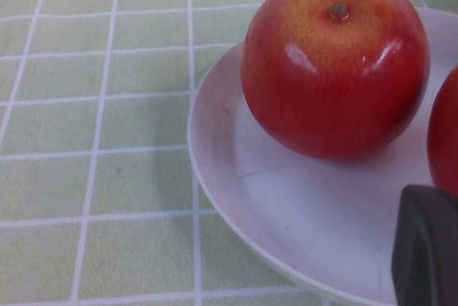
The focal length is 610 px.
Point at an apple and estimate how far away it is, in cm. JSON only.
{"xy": [335, 64], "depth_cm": 23.2}
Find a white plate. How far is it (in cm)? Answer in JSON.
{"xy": [317, 219], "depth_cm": 25.8}
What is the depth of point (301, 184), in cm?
27.2
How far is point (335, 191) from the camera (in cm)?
26.8
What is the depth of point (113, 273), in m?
0.247
